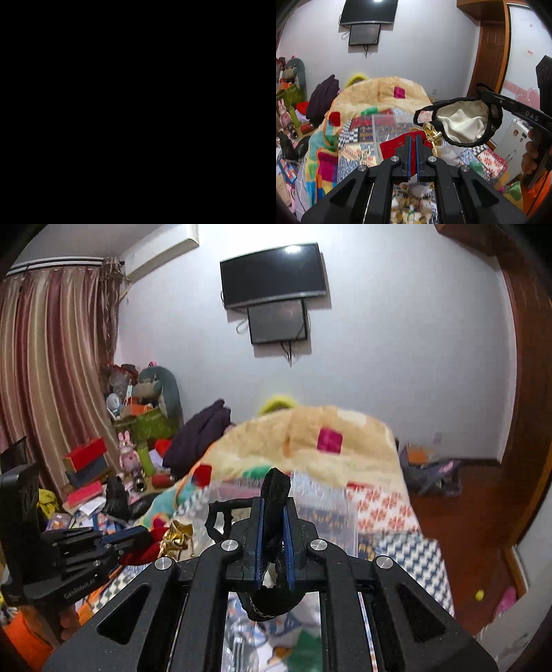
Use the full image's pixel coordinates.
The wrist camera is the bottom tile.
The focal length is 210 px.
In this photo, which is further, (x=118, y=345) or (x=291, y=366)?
(x=118, y=345)

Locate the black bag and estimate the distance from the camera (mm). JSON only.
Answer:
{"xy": [274, 489], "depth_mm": 120}

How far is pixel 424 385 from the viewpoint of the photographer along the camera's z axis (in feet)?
3.929

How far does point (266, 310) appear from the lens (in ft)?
3.987

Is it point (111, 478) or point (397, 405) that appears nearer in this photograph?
point (111, 478)

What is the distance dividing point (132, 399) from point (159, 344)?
55.3 centimetres

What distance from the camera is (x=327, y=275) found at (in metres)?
1.047

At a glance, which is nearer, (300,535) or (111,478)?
(300,535)

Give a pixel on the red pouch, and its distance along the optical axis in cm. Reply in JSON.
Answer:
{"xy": [145, 552], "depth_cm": 16.7}

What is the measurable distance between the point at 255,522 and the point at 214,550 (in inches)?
1.04

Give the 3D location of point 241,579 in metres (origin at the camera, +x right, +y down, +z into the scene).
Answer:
(-0.010, 0.044, 0.065)

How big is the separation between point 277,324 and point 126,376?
1.450 m

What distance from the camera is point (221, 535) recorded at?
0.549 feet

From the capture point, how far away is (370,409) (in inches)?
55.60

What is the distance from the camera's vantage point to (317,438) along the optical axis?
72.4 centimetres

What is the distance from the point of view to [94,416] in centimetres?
136.3

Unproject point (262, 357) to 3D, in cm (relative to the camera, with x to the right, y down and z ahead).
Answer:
(-5.6, -69.7, 145.4)

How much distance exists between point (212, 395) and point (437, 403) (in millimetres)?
1814

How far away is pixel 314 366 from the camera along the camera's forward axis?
138.7 centimetres
